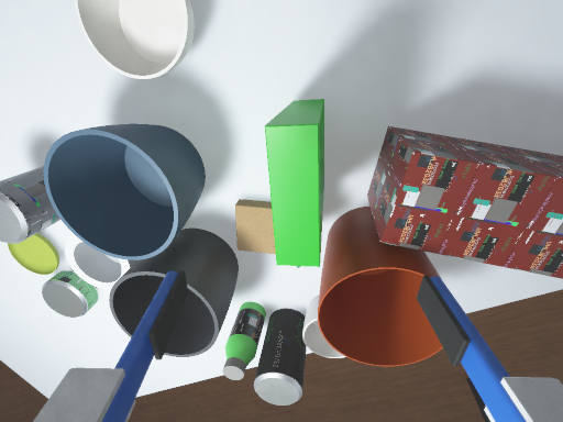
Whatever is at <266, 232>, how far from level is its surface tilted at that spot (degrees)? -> 0°
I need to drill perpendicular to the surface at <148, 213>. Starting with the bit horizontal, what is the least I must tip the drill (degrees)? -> 11°
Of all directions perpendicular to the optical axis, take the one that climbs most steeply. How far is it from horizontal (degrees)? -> 28°
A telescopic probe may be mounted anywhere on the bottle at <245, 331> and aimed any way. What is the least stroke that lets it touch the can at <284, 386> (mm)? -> 7 millimetres
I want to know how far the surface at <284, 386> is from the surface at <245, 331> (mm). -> 93 millimetres
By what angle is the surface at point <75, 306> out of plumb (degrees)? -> 90°
